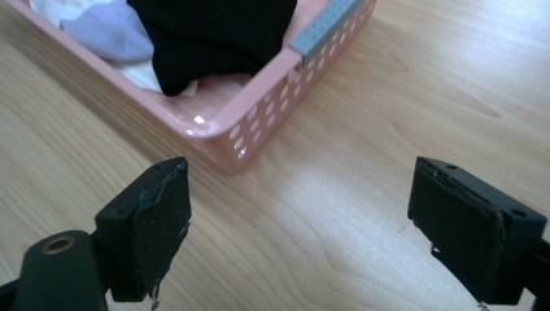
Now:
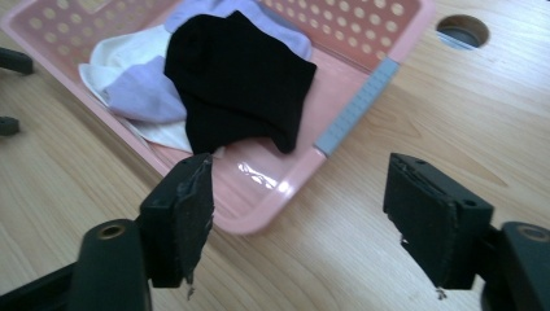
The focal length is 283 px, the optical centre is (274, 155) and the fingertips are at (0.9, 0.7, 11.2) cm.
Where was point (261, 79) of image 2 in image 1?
[235, 8]
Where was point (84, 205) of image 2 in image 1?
[56, 165]
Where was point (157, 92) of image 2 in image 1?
[121, 28]
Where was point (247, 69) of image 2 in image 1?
out of view
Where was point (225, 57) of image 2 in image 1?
out of view
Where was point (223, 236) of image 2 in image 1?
[194, 175]
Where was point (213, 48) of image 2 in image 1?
out of view
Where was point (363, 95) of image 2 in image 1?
[339, 2]
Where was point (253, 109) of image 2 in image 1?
[226, 38]
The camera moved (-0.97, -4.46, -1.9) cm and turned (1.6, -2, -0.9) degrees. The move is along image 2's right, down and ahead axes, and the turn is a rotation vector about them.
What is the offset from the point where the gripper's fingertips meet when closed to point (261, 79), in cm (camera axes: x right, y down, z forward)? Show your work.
Same point in image 1: (235, 8)
Lens distortion: small
Without the rotation = (235, 8) rotated by (-1.6, 2, 0.9) degrees = (248, 18)
Parallax in y = 18 − 79 = -61 px
Pixels from centre = 18 − 155 = -137 px
Depth = (focal length × move down − pixels from centre × move ahead) ÷ parallax = (283 × (-4.46) − (-137) × (-1.9)) ÷ (-61) = (-1262.18 − 260.3) ÷ (-61) = -1522.48 ÷ (-61) = 25.0 cm
Right of the camera = (x − centre x) × depth ÷ focal length = (261 − 274) × 25.0 ÷ 283 = -1.1 cm
Down from the camera = (y − centre y) × depth ÷ focal length = (79 − 155) × 25.0 ÷ 283 = -6.7 cm
Offset = (right, down, depth) − fingertips = (-1.1, -6.7, 25.0) − (0.9, 0.7, 11.2) = (-2.0, -7.4, 13.8) cm
Is that point where the fingertips would close? no
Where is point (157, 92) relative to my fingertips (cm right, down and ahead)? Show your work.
Same point in image 1: (121, 28)
Lens distortion: small
Without the rotation = (121, 28) rotated by (-1.6, 2, 0.9) degrees = (137, 37)
Parallax in y = 37 − 92 = -55 px
Pixels from centre = 37 − 155 = -118 px
Depth = (focal length × move down − pixels from centre × move ahead) ÷ parallax = (283 × (-4.46) − (-118) × (-1.9)) ÷ (-55) = (-1262.18 − 224.2) ÷ (-55) = -1486.38 ÷ (-55) = 27.0 cm
Right of the camera = (x − centre x) × depth ÷ focal length = (157 − 274) × 27.0 ÷ 283 = -11.2 cm
Down from the camera = (y − centre y) × depth ÷ focal length = (92 − 155) × 27.0 ÷ 283 = -6.0 cm
Offset = (right, down, depth) − fingertips = (-11.2, -6.0, 27.0) − (0.9, 0.7, 11.2) = (-12.1, -6.7, 15.8) cm
Is that point where the fingertips would close? no
